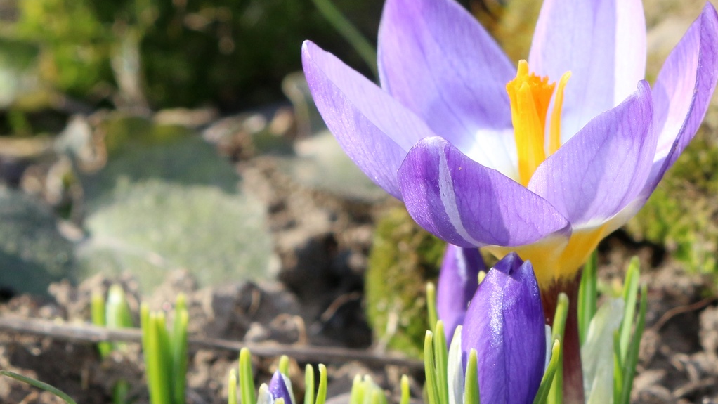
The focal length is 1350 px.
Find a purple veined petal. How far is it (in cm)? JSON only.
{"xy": [591, 29], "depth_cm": 21.6}
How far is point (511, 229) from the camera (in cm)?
18.6
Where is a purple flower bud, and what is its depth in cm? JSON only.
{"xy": [505, 357], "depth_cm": 19.2}
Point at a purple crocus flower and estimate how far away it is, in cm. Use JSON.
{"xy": [521, 117], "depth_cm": 19.8}
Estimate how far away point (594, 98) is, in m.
0.22
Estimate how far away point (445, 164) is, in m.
0.18
